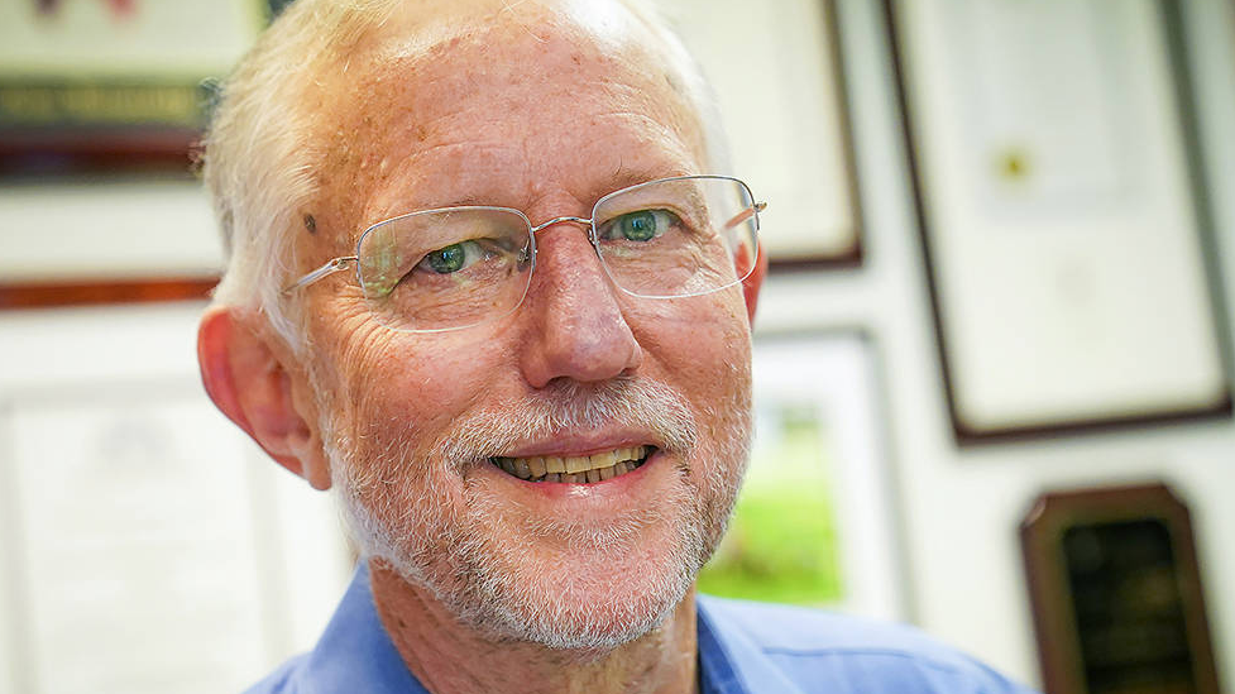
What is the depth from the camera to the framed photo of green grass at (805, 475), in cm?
198.8
